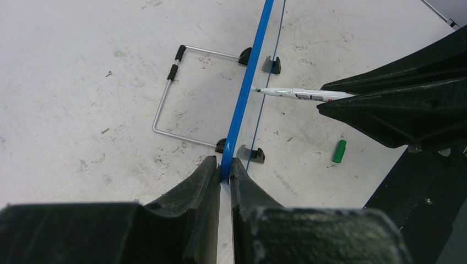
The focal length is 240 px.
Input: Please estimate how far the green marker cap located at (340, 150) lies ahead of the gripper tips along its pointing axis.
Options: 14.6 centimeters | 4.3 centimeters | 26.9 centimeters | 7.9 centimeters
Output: 14.6 centimeters
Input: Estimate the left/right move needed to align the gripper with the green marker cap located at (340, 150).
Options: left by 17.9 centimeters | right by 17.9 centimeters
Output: right by 17.9 centimeters
